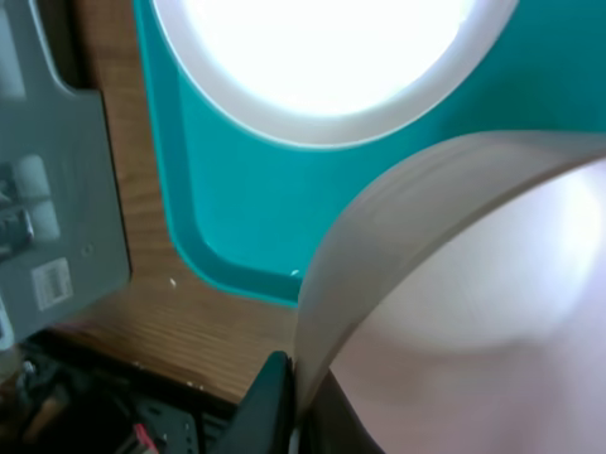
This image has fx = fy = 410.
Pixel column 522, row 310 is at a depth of 0.131 m.
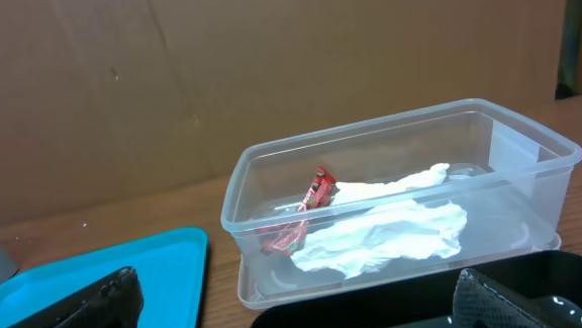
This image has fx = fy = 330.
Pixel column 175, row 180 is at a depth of 0.666 m.
